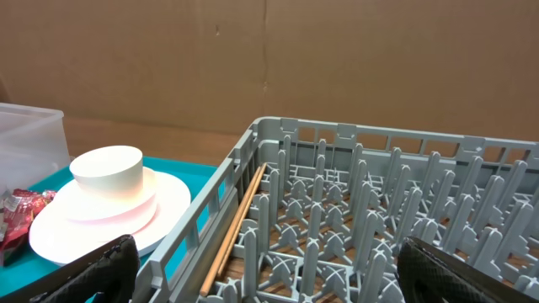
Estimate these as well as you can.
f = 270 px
I need to move sideways to line up with the thin wooden stick at (246,201), and the move is 1.1 in to the left.
Before approaching the teal tray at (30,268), the arm must first move 10.2 in to the left and 6.6 in down.
To center on the red snack wrapper at (27,202), the arm must translate left.
The camera sees the teal tray at a depth of 11.6 in.
The along-axis distance from the fingertips to the red snack wrapper at (27,202) works out to 8.9 in.
